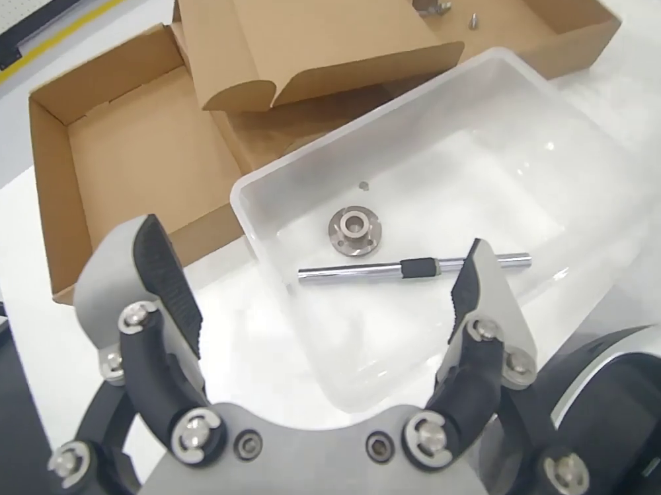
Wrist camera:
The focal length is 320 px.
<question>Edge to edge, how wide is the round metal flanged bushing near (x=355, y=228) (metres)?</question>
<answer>0.057</answer>
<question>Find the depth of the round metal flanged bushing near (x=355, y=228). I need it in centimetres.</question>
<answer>34.0</answer>
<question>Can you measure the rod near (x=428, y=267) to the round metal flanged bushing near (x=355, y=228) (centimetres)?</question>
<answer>8.3</answer>
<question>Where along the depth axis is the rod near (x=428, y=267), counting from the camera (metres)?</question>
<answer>0.306</answer>
